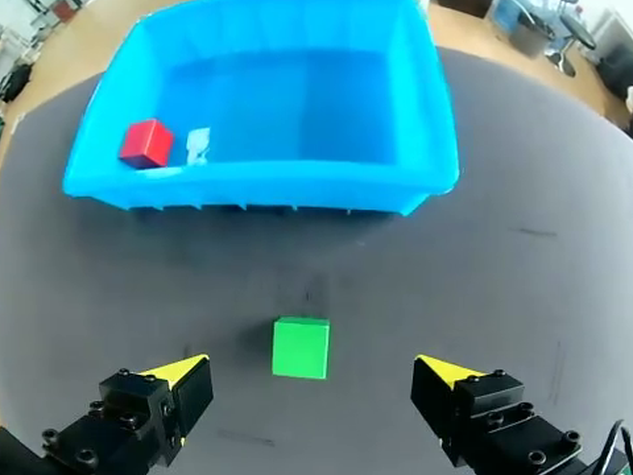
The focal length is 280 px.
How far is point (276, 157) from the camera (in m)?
0.182
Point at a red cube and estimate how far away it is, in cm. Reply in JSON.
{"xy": [145, 141], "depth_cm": 15.5}
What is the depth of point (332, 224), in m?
0.178
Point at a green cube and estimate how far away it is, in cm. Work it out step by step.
Position in the image: (300, 347)
Endpoints: (272, 346), (328, 349)
Apparent size = √((328 - 272)² + (349 - 346)²) = 56 px
True size ≈ 3.0 cm
Distance from the camera = focal length × true size / apparent size = 280 × 3.0 / 56 = 15.0 cm
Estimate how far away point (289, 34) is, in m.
0.171
